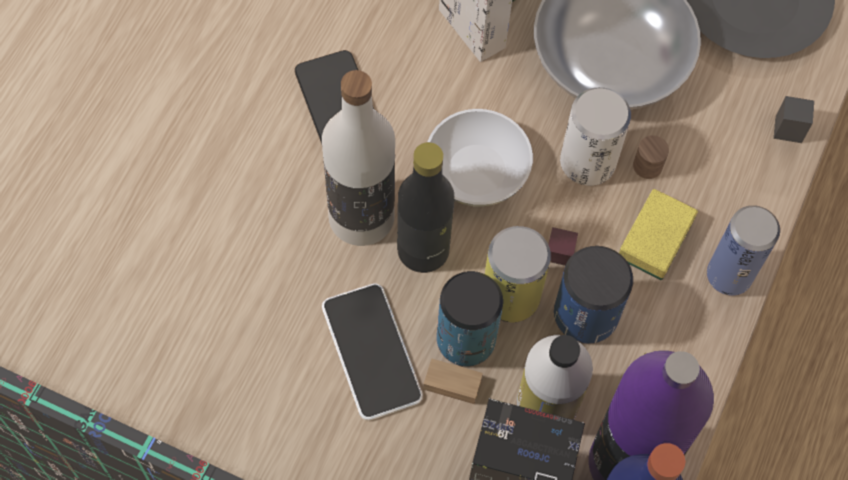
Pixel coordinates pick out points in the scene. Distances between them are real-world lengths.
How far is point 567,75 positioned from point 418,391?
435mm

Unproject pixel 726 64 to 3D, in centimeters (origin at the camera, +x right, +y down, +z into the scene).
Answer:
(36.7, -21.3, 177.8)

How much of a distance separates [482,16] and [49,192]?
539 millimetres

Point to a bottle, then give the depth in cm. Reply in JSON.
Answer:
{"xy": [359, 166], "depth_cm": 149.4}

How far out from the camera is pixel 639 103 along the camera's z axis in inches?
67.90

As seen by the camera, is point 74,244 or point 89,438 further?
point 74,244

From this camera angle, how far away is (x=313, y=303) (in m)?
1.64

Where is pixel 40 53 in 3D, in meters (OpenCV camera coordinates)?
(-0.462, -0.225, 1.763)

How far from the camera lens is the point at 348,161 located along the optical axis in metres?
1.49

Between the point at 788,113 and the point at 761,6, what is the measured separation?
0.18 meters

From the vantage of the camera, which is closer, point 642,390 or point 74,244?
point 642,390

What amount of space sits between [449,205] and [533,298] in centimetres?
14.3

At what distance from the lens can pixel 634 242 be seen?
1648mm

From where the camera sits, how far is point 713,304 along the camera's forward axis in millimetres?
1649

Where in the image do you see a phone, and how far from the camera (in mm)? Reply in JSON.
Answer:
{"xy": [372, 352], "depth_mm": 1608}

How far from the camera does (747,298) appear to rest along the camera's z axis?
1653 millimetres

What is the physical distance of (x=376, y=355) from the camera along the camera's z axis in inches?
63.27

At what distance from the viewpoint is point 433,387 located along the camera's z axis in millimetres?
1584
